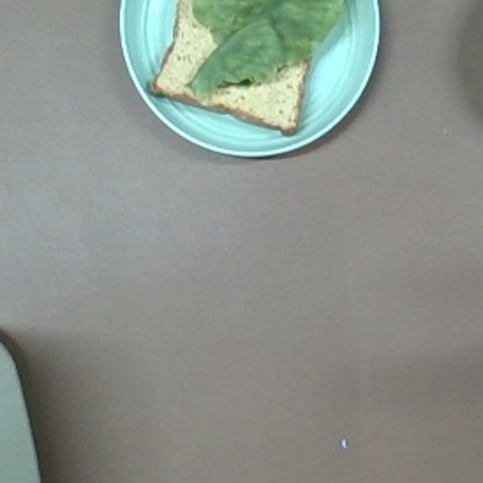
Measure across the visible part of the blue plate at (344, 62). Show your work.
Real size ≈ 20.0 cm
Edge pixels: (120, 23), (379, 23)
Size in pixels = 379 - 120 = 259 px
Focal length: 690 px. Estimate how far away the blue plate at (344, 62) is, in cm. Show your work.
Distance = focal length * real size / size in pixels = 690 * 20.0 / 259 = 53.3 cm
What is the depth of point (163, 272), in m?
0.559
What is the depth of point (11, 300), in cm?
55.7
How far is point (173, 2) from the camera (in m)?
0.528
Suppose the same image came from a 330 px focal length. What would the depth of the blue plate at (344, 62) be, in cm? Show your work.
Distance = focal length * real size / size in pixels = 330 * 20.0 / 259 = 25.5 cm
